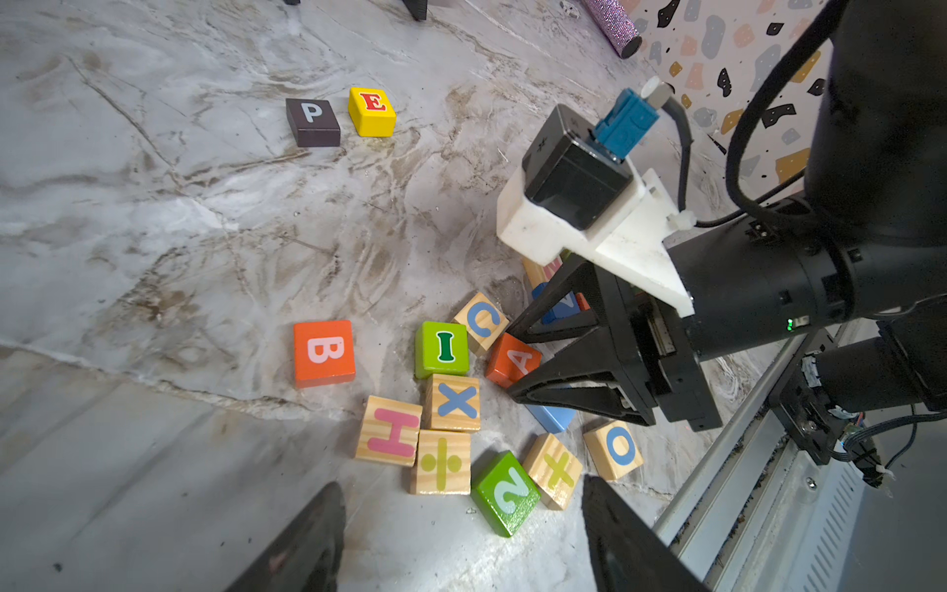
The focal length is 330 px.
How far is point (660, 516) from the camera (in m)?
0.232
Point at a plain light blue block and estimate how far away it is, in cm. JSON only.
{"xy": [554, 418], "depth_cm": 21.5}
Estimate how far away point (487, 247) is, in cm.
27.2
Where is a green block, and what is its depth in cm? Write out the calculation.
Location: (504, 492)
Opposite edges: (482, 513), (530, 477)
Size in pixels = √((530 − 482)² + (513 − 477)²) = 60 px
True size ≈ 3.2 cm
Distance = focal length × true size ÷ size in pixels = 330 × 3.2 ÷ 60 = 17.6 cm
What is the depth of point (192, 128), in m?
0.214
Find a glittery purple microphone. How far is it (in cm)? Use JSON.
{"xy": [626, 29], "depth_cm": 55.4}
